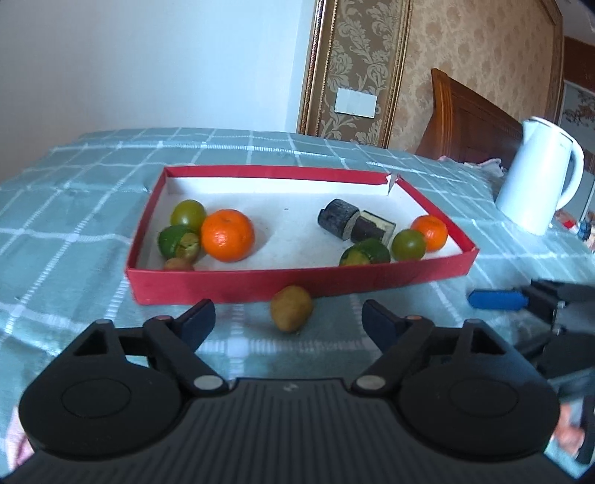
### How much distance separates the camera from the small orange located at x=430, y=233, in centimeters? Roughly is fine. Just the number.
26

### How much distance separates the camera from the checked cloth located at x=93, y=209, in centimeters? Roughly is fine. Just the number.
26

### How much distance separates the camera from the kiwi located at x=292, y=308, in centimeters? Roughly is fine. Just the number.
17

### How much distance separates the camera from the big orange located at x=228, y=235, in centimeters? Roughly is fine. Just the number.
20

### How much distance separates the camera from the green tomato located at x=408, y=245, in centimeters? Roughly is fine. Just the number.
24

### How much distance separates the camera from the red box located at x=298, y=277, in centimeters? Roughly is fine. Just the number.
18

